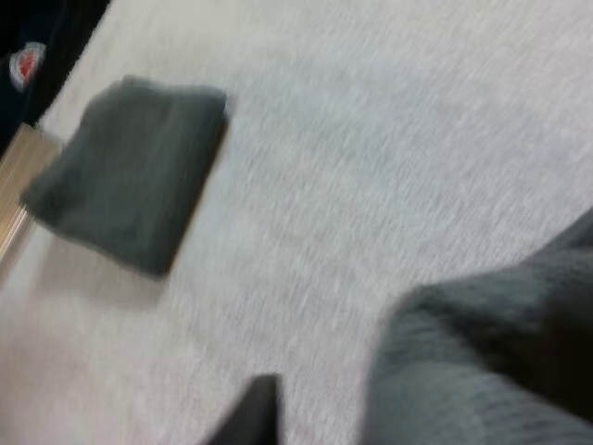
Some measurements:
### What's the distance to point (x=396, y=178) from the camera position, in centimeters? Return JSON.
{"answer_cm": 35.3}

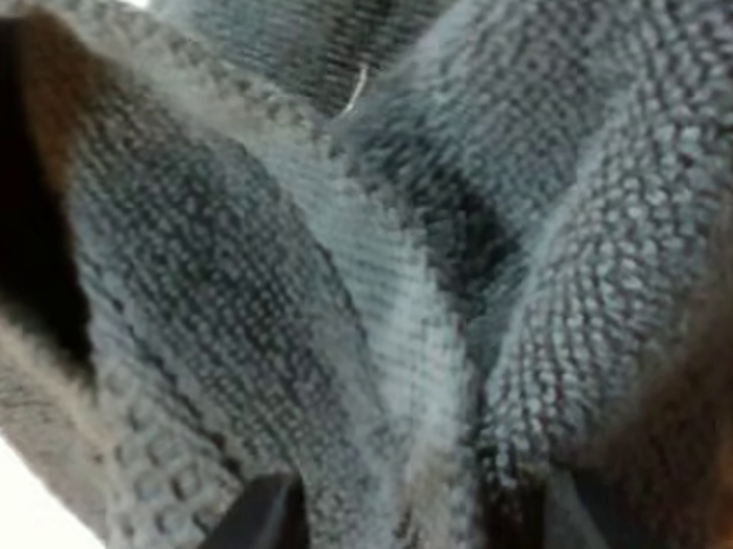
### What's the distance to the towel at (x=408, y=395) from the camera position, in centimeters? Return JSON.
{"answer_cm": 12.6}

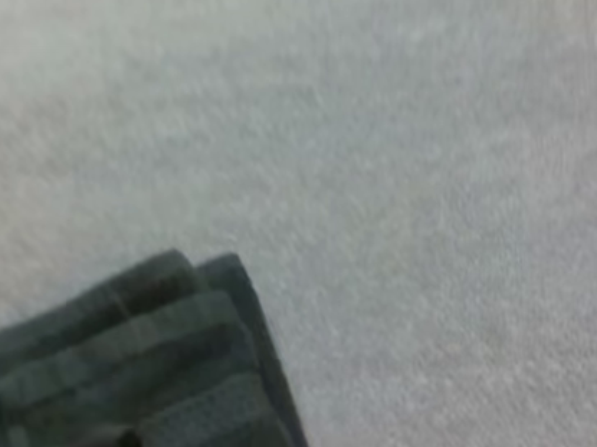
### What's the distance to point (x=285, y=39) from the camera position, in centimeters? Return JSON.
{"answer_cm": 55.7}

